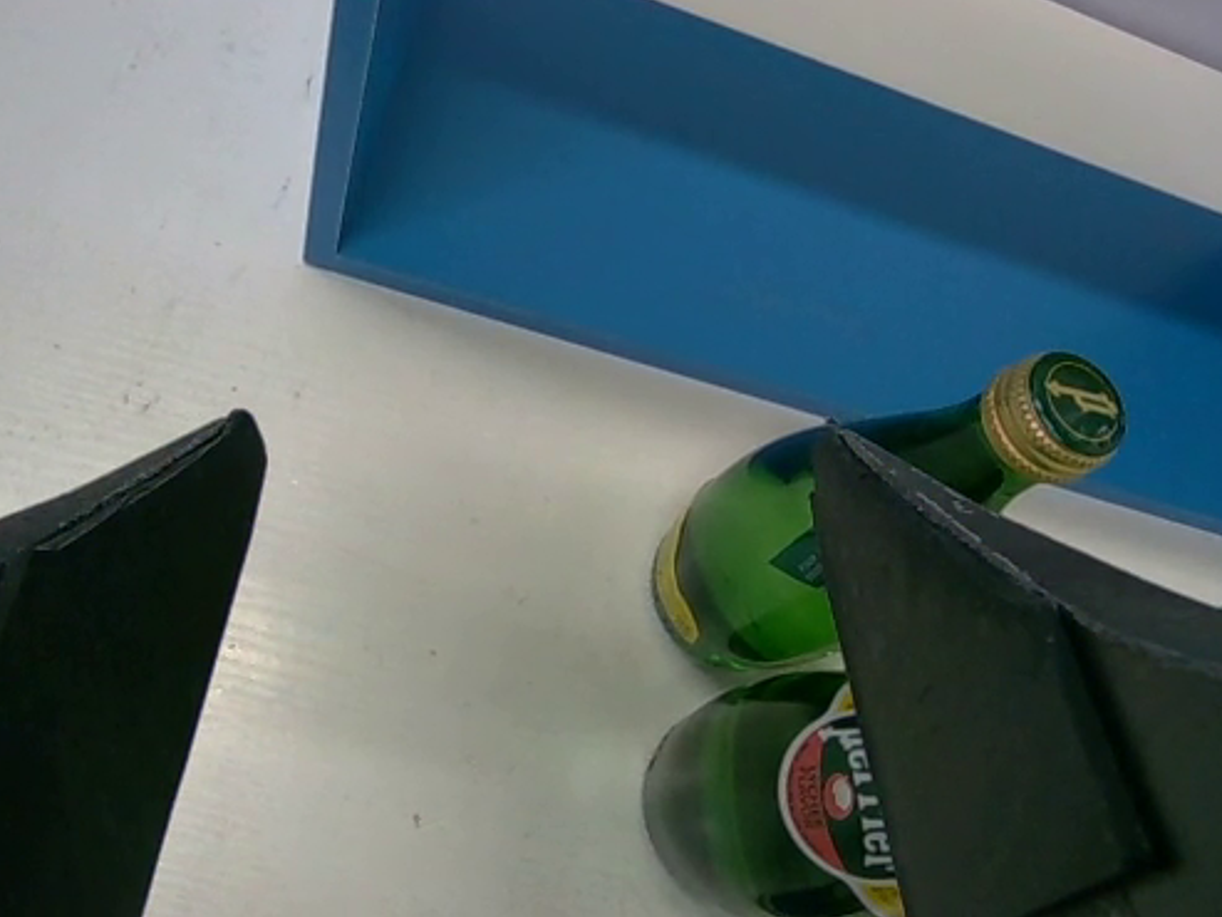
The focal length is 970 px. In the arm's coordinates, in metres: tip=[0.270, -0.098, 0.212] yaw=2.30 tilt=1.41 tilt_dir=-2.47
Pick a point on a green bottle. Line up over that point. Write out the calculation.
Green bottle: pixel (737, 571)
Where the gripper would land: (349, 675)
Error right in the picture ~ 0.103 m
Error up in the picture ~ 0.025 m
Picture right, in the arm's axes = (cos(yaw), sin(yaw)) = (cos(2.30), sin(2.30)) = (-0.666, 0.746)
Picture up, in the arm's axes = (-sin(yaw), cos(yaw)) = (-0.746, -0.666)
Move = error right * picture right + error up * picture up = 0.103 * (-0.666, 0.746) + 0.025 * (-0.746, -0.666) = (-0.087, 0.060) m
Goal = tip + move = (0.270, -0.098) + (-0.087, 0.060) = (0.183, -0.038) m
Distance to move = sqrt((-0.087)**2 + 0.060**2) = 0.106 m
Lined up before moving (within 0.02 m)? 0.106 >= 0.02, so no
